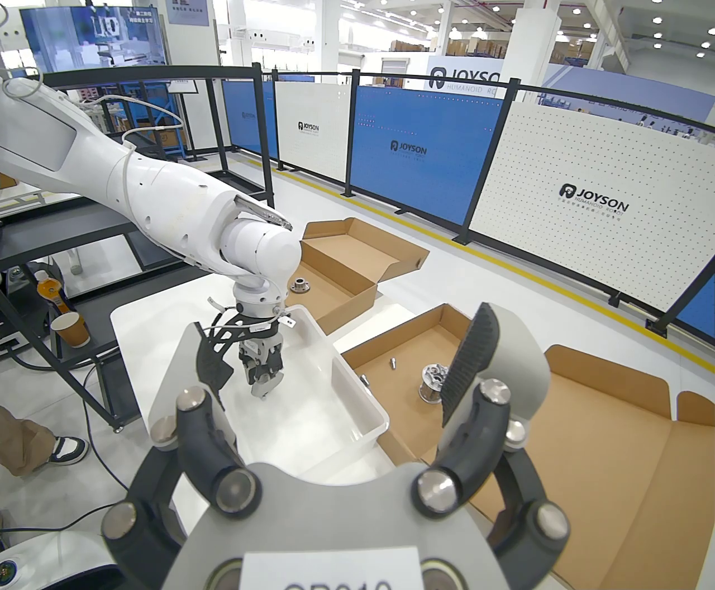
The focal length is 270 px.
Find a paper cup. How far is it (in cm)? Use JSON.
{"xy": [72, 329], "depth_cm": 72.6}
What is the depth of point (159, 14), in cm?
221.3
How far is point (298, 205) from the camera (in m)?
2.47
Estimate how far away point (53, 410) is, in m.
0.94
